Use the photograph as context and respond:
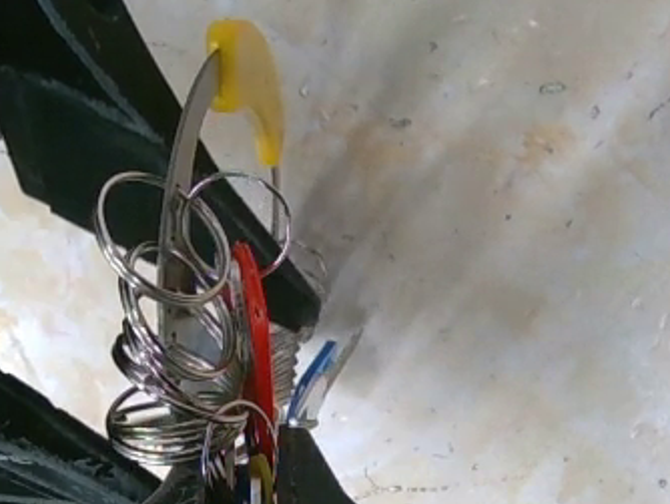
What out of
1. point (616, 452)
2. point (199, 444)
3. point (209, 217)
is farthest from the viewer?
point (616, 452)

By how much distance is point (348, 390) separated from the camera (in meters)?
0.255

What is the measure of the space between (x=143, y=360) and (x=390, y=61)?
14.1 cm

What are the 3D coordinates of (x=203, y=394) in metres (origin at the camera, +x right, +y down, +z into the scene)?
(-0.020, 0.022, 0.120)

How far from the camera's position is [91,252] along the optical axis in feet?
0.903

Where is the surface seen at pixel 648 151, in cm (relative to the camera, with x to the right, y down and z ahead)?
(8.3, -2.6, 21.7)

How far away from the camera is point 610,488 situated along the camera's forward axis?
0.234 metres

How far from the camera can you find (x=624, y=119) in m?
0.218

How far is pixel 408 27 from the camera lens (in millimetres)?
231

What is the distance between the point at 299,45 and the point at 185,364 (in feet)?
0.478

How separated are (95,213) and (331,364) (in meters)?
0.108

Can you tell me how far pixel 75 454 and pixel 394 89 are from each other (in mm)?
146

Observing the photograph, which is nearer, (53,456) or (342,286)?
(53,456)

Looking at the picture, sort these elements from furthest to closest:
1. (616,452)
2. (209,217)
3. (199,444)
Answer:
(616,452) → (209,217) → (199,444)

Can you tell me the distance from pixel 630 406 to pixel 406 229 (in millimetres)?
83

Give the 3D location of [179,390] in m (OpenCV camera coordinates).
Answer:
(-0.024, 0.021, 0.117)

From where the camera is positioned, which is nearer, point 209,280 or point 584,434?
point 209,280

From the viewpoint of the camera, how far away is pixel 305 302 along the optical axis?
0.572ft

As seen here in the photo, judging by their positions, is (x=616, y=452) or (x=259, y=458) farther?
(x=616, y=452)

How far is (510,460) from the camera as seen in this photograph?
0.795 feet

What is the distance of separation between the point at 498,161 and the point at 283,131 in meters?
0.063

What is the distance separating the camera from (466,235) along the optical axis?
23.5 centimetres

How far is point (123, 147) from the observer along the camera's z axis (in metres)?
0.148
